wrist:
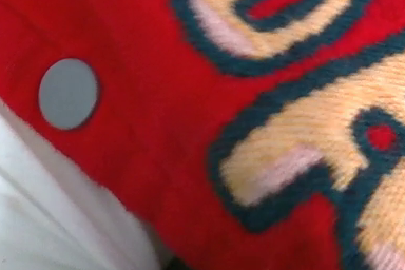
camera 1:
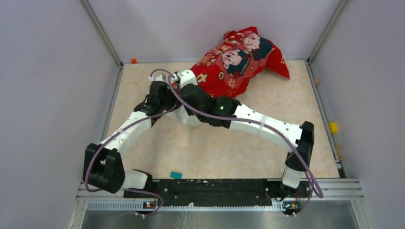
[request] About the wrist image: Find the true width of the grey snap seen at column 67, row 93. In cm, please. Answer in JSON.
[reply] {"result_cm": 1.5}
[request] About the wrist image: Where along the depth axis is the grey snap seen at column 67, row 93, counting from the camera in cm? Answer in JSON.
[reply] {"result_cm": 10.8}
